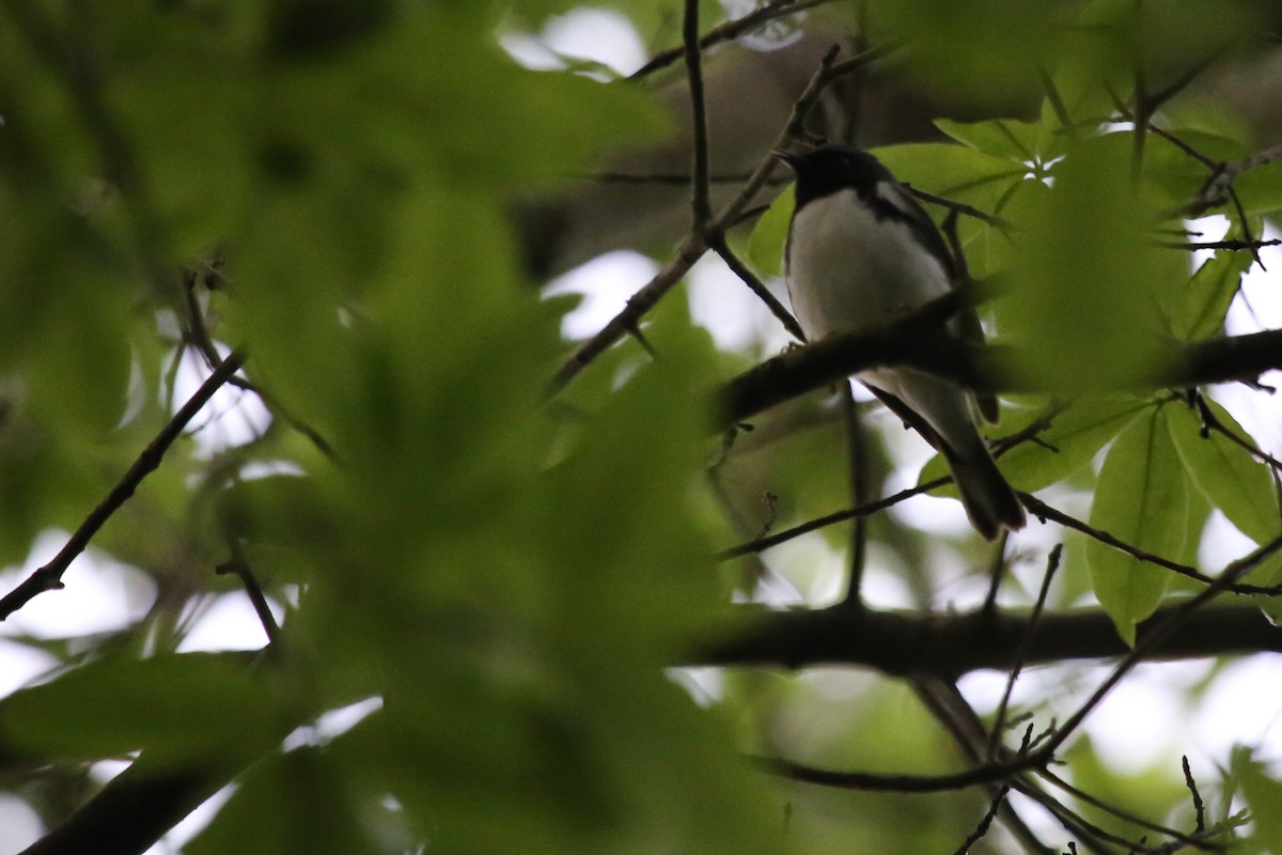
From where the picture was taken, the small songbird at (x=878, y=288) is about 58.5 centimetres away.
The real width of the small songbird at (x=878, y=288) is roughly 5.1 centimetres.
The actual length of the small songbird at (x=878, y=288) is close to 13.5 centimetres.
